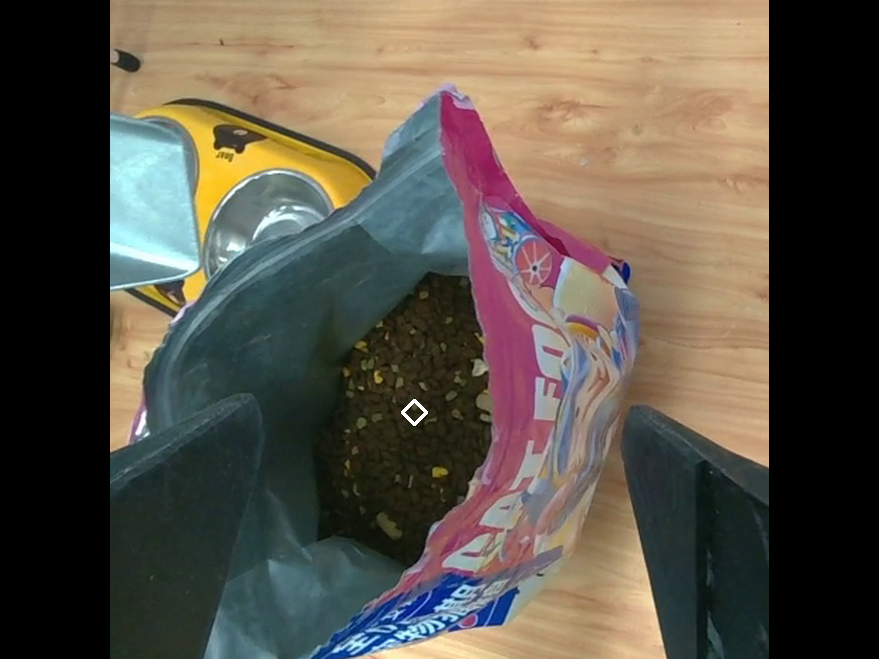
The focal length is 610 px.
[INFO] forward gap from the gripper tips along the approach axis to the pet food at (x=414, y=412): 13.3 cm.
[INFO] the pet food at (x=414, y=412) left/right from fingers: Left: 2.6 cm.
